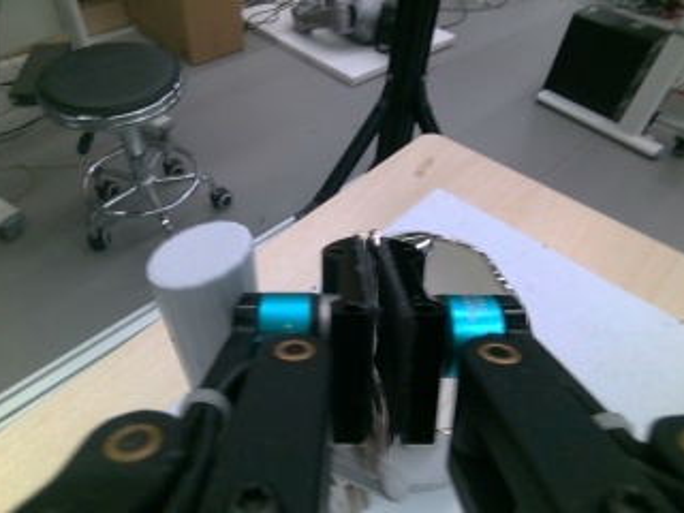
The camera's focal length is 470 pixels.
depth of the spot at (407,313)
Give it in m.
Approximately 0.082m
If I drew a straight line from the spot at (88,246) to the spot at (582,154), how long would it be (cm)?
Approximately 166.2cm
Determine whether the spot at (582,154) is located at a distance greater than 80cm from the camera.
Yes
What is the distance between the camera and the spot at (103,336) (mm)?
Approximately 1081mm
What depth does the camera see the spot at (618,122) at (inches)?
Approximately 69.8in
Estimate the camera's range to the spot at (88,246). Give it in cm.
Approximately 126.1cm
